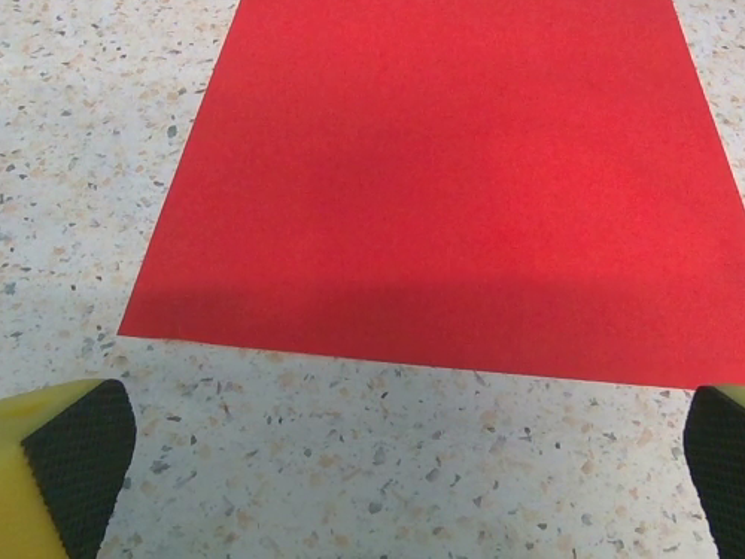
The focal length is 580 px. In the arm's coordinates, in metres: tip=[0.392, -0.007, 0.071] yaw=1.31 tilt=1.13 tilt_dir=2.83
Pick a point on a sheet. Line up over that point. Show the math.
Sheet: at (459, 157)
Going straight down, the gripper lands at: (381, 493)
Error right in the picture ≈ 0.025 m
Error up in the picture ≈ 0.109 m
Picture right, in the arm's axes = (cos(yaw), sin(yaw)) = (cos(1.31), sin(1.31)) = (0.258, 0.966)
Picture up, in the arm's axes = (-sin(yaw), cos(yaw)) = (-0.966, 0.258)
Move = error right × picture right + error up × picture up = 0.025 × (0.258, 0.966) + 0.109 × (-0.966, 0.258) = (-0.099, 0.052) m
Goal = tip + move = (0.392, -0.007) + (-0.099, 0.052) = (0.293, 0.045) m
Length of the move = √((-0.099)² + 0.052²) = 0.112 m
Lined up already (within 0.02 m)? 0.112 ≥ 0.02, so no
